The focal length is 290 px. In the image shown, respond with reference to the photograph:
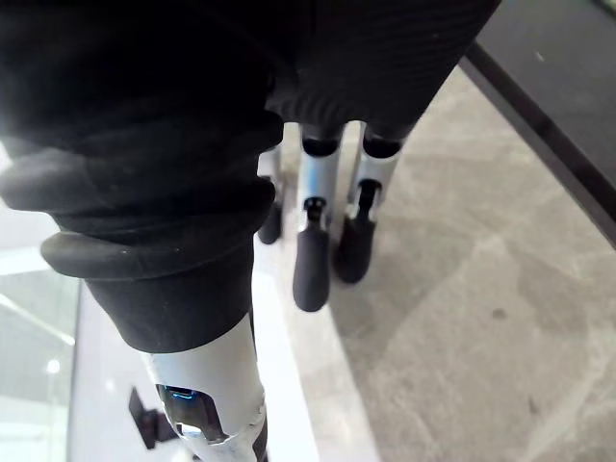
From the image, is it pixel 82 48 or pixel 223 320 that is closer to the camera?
pixel 82 48

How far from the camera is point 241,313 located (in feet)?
0.24

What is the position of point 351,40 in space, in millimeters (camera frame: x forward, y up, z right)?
(73, 50, 12)

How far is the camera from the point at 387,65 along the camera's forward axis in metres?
0.08

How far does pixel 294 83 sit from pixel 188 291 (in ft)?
0.20

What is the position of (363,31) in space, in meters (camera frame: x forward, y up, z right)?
(0.071, 0.051, 0.015)

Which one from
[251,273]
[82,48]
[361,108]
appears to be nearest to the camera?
[82,48]

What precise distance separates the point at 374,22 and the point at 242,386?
0.324 ft

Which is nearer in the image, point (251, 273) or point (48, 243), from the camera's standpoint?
point (48, 243)

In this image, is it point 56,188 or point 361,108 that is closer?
point 56,188

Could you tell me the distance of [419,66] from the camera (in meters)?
0.08

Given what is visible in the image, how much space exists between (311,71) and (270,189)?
0.04 metres

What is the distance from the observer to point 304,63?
0.08 m

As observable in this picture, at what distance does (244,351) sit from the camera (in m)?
0.08

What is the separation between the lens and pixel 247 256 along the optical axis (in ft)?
0.23

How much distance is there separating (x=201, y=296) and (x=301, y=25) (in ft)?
0.21

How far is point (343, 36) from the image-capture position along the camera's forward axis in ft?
0.23

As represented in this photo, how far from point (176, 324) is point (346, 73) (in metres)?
0.08

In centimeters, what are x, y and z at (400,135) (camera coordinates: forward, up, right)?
(12.8, 4.6, 4.3)

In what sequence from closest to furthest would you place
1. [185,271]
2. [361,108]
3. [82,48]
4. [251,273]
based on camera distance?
[82,48]
[185,271]
[251,273]
[361,108]

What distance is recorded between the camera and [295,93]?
85 millimetres

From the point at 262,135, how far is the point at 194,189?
0.059ft

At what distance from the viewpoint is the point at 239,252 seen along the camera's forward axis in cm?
6.4
